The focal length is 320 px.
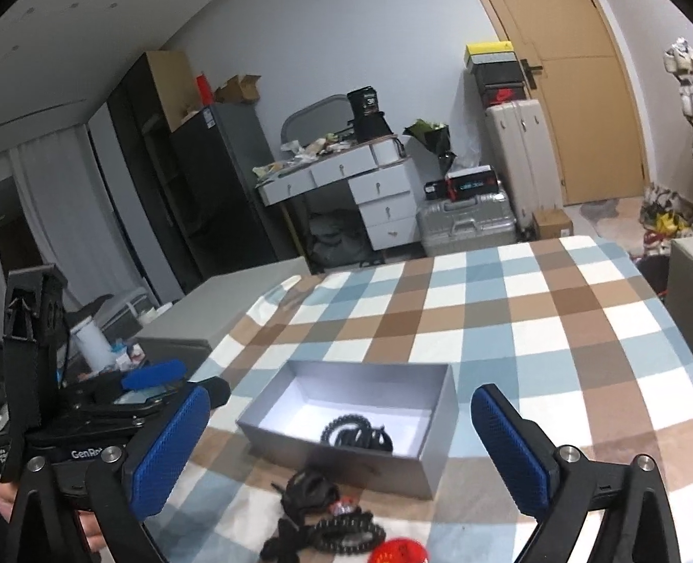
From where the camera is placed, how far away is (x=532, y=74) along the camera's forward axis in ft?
4.710

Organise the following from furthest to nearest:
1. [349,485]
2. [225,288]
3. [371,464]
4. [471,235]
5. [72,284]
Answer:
[72,284] > [471,235] > [225,288] > [349,485] > [371,464]

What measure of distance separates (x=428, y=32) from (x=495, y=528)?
2.300 m

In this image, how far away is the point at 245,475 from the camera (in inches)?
10.66

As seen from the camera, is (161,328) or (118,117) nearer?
(161,328)

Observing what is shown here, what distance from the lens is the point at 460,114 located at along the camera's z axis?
1.750 m

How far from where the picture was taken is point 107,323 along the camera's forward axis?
1.362m

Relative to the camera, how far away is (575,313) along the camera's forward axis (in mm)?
313

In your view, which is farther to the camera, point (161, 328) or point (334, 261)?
point (334, 261)

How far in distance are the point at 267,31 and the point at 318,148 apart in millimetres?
1191

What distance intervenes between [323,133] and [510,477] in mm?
2258

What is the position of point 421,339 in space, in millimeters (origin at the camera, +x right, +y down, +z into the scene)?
(97, 74, 395)

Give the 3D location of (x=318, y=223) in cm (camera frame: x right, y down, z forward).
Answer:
(-19.3, -40.0, 215.8)

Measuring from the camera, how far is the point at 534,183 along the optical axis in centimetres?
135.4

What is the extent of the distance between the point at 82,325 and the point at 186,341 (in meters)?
0.828

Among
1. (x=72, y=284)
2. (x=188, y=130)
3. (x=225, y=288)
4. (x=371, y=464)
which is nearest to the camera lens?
(x=371, y=464)

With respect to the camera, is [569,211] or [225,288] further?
[569,211]

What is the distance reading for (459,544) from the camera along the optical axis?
0.492 ft

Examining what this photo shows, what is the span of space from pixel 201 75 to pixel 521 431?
2.773 m

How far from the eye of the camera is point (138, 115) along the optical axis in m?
2.037

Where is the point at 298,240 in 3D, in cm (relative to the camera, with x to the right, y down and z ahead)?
(-34.4, -29.8, 223.9)

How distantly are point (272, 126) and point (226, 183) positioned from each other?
619 mm

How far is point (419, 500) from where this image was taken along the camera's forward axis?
197 millimetres
